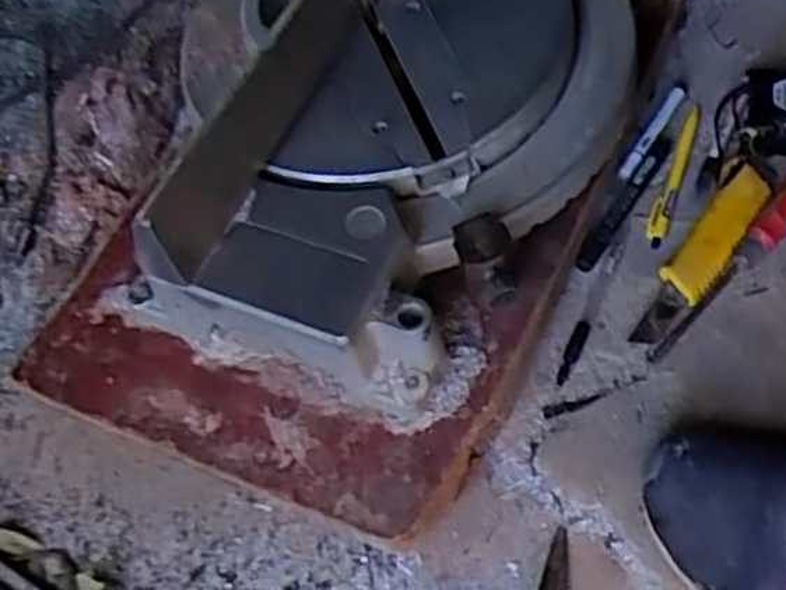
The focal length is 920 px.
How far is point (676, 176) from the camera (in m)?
0.690
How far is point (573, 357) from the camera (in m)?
0.613
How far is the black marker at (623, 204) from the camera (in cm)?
67.8
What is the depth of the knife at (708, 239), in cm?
65.0
